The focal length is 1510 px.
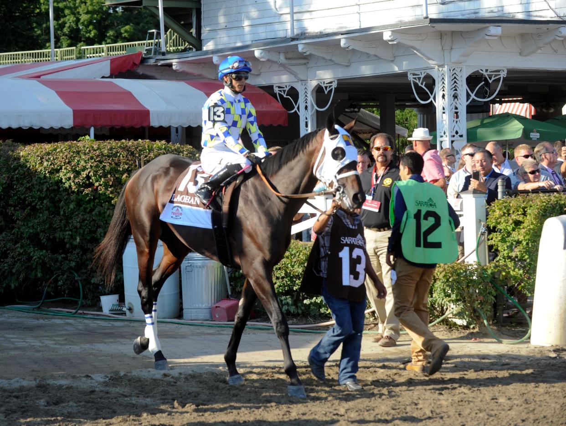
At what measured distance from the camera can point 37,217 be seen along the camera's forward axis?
19.0 m

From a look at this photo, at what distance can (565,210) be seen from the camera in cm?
1502

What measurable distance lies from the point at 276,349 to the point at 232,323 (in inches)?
114

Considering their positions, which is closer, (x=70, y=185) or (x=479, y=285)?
(x=479, y=285)

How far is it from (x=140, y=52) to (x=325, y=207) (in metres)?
16.4

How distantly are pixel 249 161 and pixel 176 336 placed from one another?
413 cm

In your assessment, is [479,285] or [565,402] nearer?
[565,402]

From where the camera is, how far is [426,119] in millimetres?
47250

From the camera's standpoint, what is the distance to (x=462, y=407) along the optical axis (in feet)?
33.0

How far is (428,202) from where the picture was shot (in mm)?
12070

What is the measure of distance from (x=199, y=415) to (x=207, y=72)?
77.2 feet

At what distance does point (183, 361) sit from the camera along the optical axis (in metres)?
13.0

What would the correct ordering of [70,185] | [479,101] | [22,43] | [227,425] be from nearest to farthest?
[227,425] < [70,185] < [479,101] < [22,43]

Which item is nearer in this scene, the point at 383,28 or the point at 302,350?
the point at 302,350

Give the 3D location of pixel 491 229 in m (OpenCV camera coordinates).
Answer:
(2.14, 0.17, 15.58)

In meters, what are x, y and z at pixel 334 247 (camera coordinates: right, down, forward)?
(0.38, 0.25, 11.16)

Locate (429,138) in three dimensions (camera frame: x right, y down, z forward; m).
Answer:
(1.67, -0.85, 17.27)

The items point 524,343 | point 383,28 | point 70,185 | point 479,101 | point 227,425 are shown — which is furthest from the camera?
point 479,101

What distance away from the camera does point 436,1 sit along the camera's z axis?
27.3 m

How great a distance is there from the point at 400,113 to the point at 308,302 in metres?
54.6

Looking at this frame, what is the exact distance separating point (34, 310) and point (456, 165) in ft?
27.6

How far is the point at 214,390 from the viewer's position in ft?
36.3

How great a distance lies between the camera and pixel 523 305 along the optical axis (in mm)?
15781
